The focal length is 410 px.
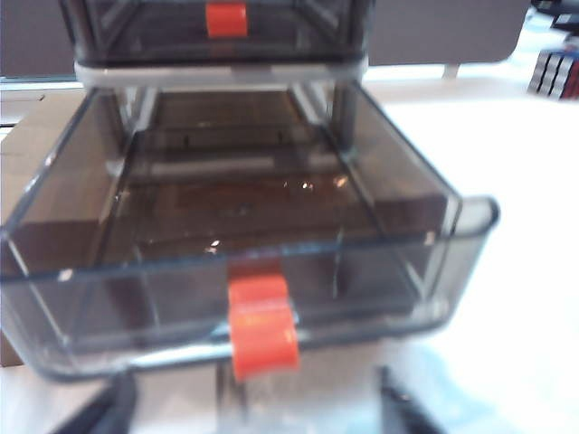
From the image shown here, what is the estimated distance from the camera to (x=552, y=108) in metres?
0.594

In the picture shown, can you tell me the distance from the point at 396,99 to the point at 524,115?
0.173m

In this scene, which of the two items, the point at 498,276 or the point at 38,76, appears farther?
the point at 38,76

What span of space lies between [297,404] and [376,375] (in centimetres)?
4.6

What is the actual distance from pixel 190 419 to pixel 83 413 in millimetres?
139

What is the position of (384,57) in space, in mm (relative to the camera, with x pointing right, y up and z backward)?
(132, 245, -629)

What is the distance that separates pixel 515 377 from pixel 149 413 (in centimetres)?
19.2

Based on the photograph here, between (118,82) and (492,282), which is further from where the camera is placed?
(492,282)

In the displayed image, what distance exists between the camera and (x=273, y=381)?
0.720ft

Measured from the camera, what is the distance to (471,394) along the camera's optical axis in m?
0.214

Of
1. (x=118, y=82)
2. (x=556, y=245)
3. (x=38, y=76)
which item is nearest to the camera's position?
(x=118, y=82)

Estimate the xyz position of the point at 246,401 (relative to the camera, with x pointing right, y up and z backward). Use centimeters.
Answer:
(-2.6, -9.4, -21.0)

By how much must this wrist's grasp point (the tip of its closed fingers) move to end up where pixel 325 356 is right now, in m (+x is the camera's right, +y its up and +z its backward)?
(0.025, -0.040, -0.137)

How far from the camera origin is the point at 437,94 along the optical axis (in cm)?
63.6

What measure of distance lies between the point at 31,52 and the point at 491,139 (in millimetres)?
611

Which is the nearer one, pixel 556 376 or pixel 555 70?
pixel 556 376

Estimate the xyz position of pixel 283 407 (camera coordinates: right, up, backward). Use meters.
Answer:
(-0.007, -0.095, -0.207)

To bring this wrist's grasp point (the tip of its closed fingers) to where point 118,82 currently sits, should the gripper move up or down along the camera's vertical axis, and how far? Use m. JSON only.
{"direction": "up", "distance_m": 0.095}

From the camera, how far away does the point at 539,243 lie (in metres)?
0.324

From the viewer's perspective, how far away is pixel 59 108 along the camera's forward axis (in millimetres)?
291

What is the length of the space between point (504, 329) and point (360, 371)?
9.6cm

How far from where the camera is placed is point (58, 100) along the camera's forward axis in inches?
11.94

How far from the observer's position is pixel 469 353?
235 millimetres

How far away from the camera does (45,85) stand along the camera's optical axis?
0.593 m

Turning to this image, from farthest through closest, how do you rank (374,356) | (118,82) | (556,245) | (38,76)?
(38,76) → (556,245) → (374,356) → (118,82)

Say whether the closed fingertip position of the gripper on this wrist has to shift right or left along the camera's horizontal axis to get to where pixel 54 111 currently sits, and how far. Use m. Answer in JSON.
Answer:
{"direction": "left", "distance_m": 0.160}

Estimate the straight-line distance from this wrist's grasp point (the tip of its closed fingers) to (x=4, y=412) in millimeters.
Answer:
185
